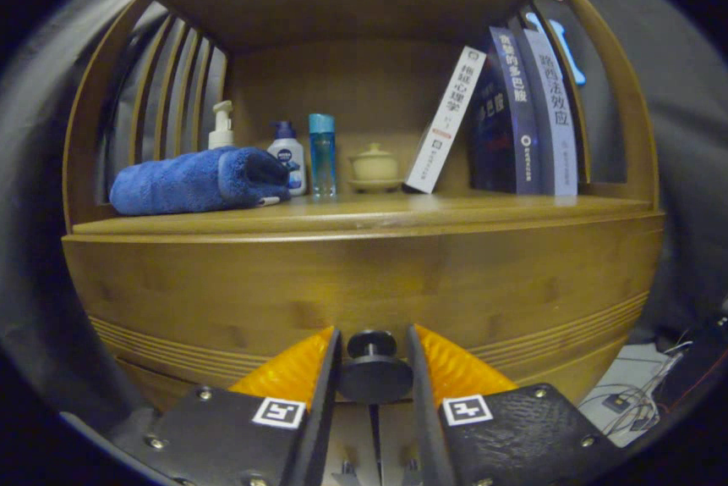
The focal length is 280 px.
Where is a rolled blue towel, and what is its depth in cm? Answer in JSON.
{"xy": [197, 181], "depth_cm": 18.5}
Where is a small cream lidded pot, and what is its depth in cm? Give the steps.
Position in the image: (373, 167)
Edge pixels: (352, 169), (399, 167)
Size in the image = √((399 - 352)² + (169 - 167)²) = 47 px
True size ≈ 6.8 cm
Distance = focal length · true size / size in the image = 280 · 6.8 / 47 = 40.5 cm
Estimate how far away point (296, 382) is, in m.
0.086
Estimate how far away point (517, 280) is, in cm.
14.9
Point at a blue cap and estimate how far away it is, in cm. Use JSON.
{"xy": [284, 129], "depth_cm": 39.4}
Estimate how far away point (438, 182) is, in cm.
48.6
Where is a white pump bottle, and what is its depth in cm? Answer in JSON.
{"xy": [221, 127], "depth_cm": 35.8}
